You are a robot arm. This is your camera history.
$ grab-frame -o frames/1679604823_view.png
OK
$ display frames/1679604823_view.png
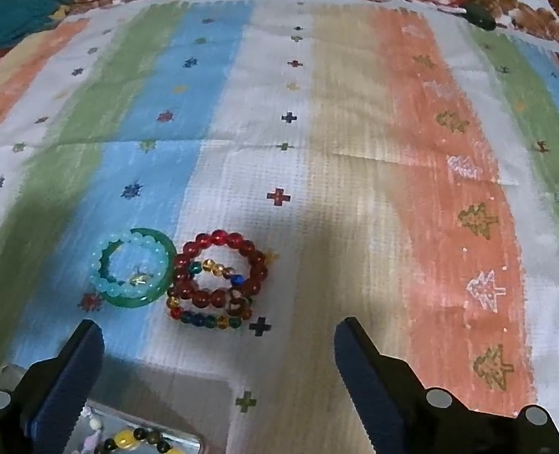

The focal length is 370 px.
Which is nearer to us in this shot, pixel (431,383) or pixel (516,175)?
Of pixel (516,175) and pixel (431,383), the one nearer the lens is pixel (431,383).
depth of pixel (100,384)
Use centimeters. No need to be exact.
The range from the camera to pixel (100,384) is 23 centimetres.
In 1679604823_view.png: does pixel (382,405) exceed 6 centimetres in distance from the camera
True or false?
True.
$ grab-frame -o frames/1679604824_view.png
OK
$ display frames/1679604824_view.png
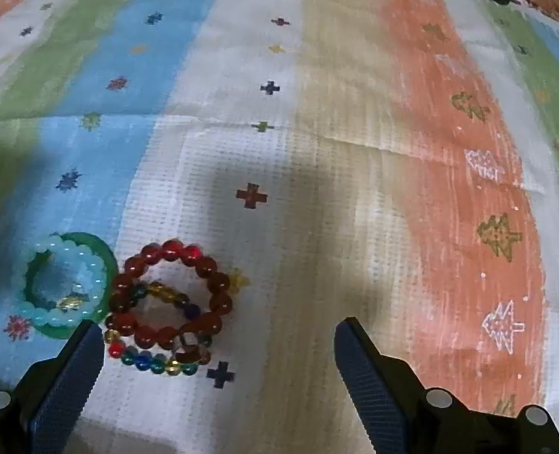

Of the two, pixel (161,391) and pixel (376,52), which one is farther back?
Of pixel (161,391) and pixel (376,52), the more distant from the viewpoint is pixel (376,52).
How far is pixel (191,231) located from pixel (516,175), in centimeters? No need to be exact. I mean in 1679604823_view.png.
As the crow flies, pixel (191,231) to pixel (516,175) is 34 centimetres.
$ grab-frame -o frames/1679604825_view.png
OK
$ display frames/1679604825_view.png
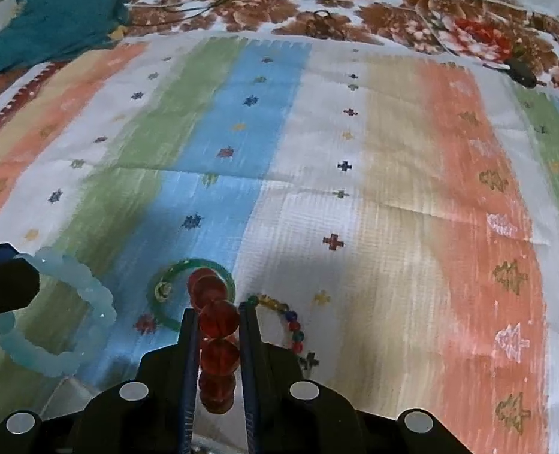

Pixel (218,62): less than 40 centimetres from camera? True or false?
False.
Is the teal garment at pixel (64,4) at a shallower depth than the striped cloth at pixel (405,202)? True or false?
False.
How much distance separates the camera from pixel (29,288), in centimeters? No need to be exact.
The photo places pixel (29,288) at a depth of 10 centimetres.
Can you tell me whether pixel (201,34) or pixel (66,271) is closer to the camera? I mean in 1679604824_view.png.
Of pixel (201,34) and pixel (66,271), the camera is closer to pixel (66,271).
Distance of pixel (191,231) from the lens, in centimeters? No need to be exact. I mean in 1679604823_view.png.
Relative to the camera, pixel (191,231) sits at a depth of 31 centimetres.
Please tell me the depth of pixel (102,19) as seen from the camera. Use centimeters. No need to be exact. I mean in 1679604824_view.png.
The z-distance from the camera to pixel (102,19) is 35 centimetres.
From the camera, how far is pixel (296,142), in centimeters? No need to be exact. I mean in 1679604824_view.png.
From where the picture was taken, pixel (296,142) is about 26 centimetres away.
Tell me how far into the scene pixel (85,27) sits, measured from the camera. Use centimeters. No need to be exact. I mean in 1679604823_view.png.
Measured from the camera, pixel (85,27) is 57 centimetres away.
